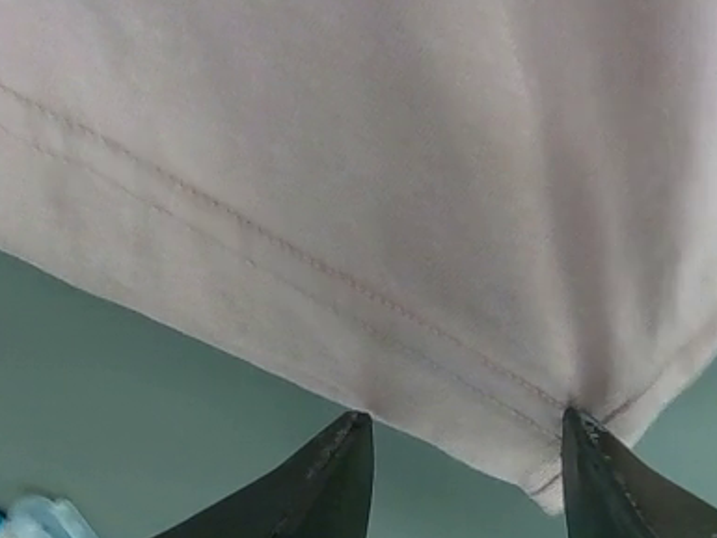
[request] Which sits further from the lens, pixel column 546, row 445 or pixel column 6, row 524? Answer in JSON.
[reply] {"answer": "pixel column 6, row 524"}
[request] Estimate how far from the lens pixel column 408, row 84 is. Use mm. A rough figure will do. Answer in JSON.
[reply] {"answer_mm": 115}
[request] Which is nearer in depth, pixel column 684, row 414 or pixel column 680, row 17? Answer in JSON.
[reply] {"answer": "pixel column 680, row 17"}
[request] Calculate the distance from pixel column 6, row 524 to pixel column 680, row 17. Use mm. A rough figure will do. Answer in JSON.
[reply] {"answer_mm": 212}
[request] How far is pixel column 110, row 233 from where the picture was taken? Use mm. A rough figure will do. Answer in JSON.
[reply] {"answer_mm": 144}
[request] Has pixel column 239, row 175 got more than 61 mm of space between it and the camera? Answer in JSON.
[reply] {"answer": true}
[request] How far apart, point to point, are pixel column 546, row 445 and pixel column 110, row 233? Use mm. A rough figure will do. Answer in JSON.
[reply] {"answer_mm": 96}
